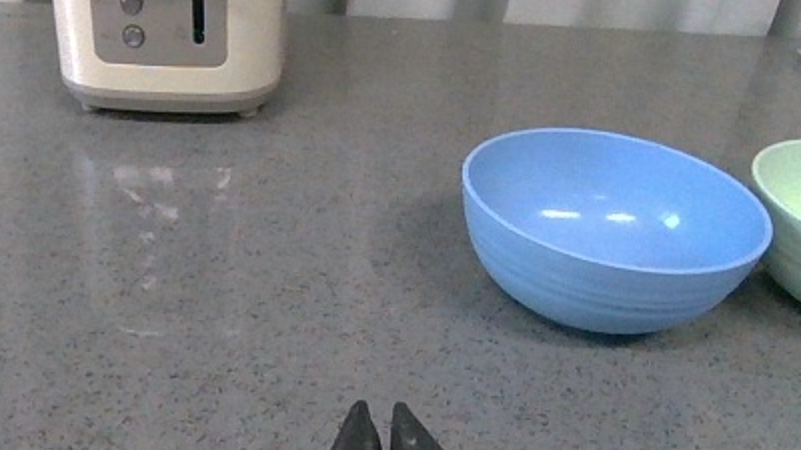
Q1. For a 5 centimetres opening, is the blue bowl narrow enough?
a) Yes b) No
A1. b

